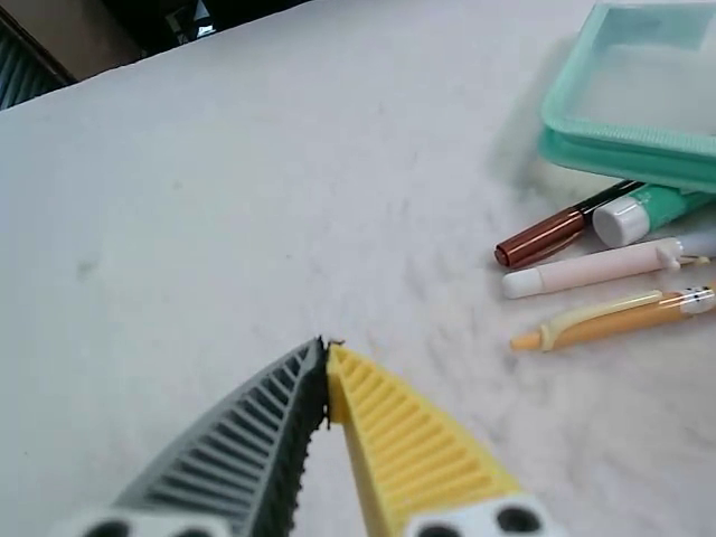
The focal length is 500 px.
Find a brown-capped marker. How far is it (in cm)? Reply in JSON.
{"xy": [554, 232], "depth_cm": 21.8}
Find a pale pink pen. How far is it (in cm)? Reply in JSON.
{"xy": [593, 270], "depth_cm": 20.5}
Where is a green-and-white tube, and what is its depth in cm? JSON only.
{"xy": [649, 214], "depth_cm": 20.6}
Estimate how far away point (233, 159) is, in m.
0.32
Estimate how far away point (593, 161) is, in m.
0.22
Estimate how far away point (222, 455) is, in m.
0.09
